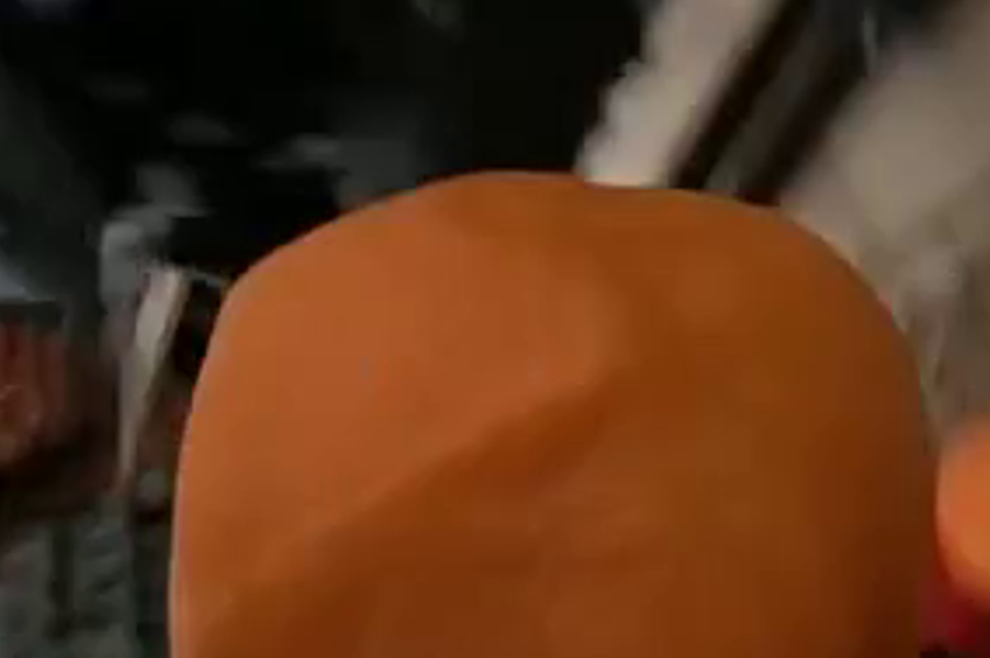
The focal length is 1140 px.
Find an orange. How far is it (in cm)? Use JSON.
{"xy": [550, 596], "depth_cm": 7.8}
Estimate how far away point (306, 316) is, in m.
0.08
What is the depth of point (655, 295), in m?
0.08
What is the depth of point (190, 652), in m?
0.08
